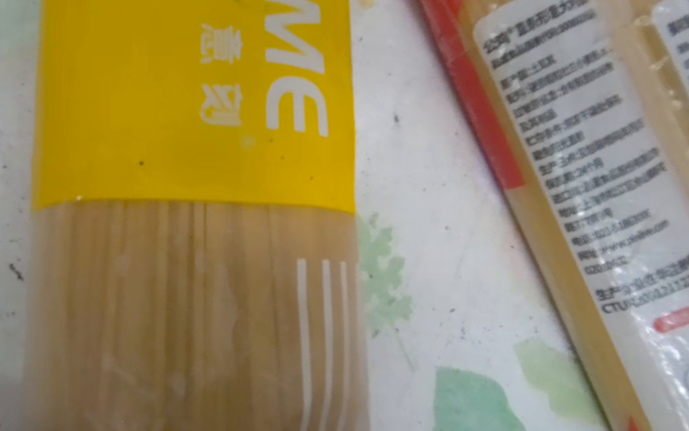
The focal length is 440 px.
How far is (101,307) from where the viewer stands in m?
0.080

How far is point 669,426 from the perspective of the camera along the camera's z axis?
0.154 metres

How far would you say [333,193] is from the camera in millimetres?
107

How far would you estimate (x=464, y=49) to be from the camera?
15.1cm

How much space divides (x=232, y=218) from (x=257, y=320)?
2.1cm

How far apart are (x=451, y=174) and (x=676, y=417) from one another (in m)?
0.090

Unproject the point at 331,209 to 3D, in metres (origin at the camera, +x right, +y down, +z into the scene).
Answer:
(-0.004, -0.001, 0.106)

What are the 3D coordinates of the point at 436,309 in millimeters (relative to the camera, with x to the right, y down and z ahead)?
(27, 28, 151)

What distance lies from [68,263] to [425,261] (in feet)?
0.351

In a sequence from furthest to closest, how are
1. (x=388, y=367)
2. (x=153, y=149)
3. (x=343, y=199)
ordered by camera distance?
1. (x=388, y=367)
2. (x=343, y=199)
3. (x=153, y=149)

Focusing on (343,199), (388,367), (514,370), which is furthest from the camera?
(514,370)

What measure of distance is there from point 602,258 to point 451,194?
4.4cm

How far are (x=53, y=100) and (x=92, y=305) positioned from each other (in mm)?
43

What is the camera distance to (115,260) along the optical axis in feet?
0.270

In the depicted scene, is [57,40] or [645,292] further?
[645,292]

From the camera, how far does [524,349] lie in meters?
0.164

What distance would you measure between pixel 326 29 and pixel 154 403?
90mm

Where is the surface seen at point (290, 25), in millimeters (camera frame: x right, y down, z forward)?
(-14, -42, 106)

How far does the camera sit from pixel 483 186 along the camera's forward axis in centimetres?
16.6

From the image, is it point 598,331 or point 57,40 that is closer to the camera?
point 57,40

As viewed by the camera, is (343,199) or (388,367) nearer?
(343,199)

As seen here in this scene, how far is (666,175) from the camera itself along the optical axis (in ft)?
0.503

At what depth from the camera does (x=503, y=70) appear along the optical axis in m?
0.147
